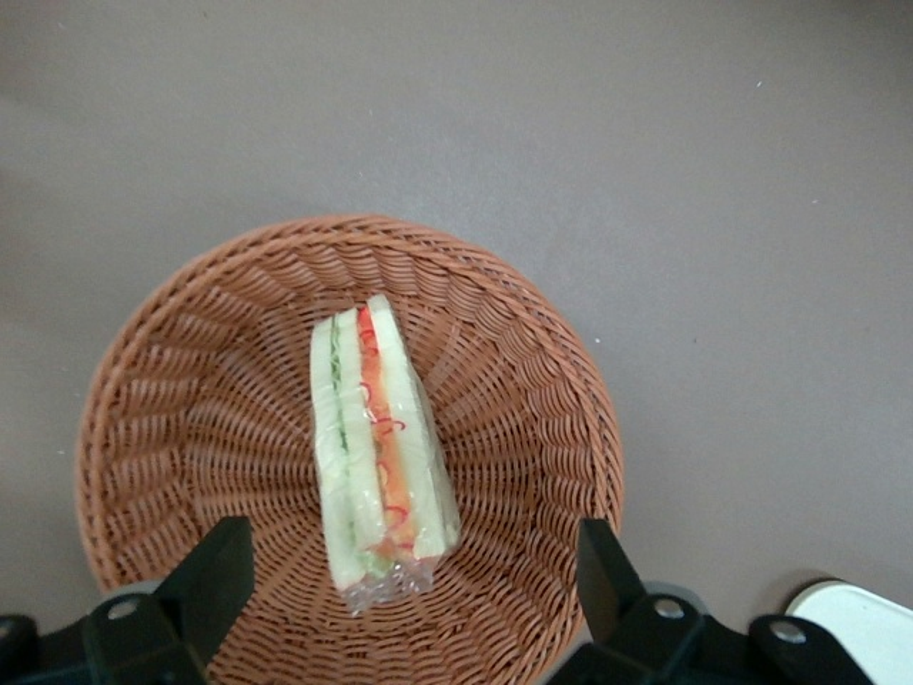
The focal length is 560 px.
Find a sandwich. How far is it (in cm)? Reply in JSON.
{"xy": [373, 444], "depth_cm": 24.6}
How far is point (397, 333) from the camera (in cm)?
28.6
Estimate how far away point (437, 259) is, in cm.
28.0
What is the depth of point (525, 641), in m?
0.310
